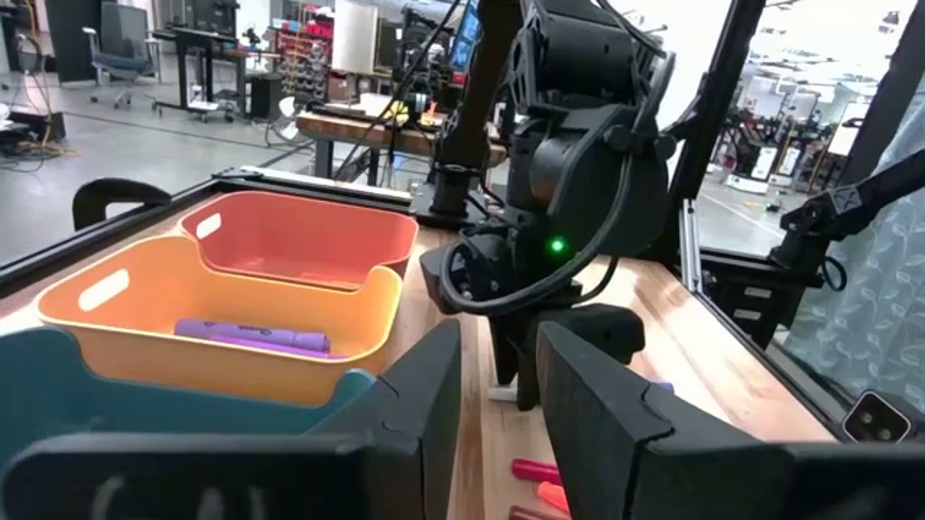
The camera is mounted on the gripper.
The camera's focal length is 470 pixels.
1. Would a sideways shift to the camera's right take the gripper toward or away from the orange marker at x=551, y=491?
toward
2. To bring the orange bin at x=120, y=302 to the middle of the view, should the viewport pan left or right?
left
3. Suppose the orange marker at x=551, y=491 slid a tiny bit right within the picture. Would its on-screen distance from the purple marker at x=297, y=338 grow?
yes
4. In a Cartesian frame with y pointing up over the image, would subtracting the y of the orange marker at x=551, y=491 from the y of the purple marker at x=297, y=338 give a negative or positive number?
positive
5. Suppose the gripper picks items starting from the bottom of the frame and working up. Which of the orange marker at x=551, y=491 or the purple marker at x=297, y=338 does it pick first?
the orange marker
